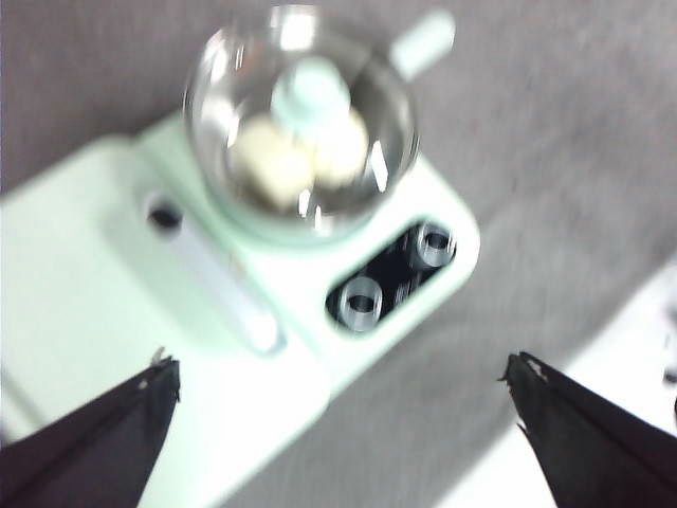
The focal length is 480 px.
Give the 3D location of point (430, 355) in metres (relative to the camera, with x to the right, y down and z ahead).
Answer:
(0.078, 0.094, 0.449)

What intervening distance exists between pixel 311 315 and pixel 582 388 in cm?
29.0

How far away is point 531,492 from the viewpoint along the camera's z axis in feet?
1.451

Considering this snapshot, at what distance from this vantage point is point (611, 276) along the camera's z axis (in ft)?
1.647

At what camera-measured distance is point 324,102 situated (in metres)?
0.278

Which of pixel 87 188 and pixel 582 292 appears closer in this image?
pixel 87 188

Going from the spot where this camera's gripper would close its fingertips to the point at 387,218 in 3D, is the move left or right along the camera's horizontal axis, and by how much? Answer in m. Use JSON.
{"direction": "right", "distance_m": 0.034}

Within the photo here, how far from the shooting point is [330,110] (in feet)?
0.938

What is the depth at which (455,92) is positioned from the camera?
0.513 m

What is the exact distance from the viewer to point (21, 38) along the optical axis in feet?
1.440

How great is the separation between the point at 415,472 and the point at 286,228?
0.262 meters

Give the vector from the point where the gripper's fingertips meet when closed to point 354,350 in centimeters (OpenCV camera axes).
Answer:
(0.6, 4.7, 25.6)

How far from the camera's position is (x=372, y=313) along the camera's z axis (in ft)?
1.256

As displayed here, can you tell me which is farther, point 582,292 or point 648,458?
point 582,292

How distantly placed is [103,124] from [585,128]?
49.4 cm

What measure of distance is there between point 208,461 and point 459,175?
348mm

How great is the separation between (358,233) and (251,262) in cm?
8.9

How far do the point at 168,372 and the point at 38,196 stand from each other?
0.280 m

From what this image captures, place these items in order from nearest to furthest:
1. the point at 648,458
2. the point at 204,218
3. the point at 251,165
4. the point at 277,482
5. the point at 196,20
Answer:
the point at 648,458 → the point at 251,165 → the point at 204,218 → the point at 277,482 → the point at 196,20

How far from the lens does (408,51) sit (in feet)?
1.231

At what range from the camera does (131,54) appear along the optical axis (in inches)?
17.89

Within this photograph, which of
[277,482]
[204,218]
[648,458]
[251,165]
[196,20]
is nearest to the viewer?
[648,458]

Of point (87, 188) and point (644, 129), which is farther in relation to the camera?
point (644, 129)

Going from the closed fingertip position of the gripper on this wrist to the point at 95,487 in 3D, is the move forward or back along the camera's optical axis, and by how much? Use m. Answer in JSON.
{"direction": "back", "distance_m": 0.034}

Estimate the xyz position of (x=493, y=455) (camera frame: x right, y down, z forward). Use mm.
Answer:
(134, 184, 442)

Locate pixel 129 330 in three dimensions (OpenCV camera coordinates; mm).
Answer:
(-146, 51, 325)

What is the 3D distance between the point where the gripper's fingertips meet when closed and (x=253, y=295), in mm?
194
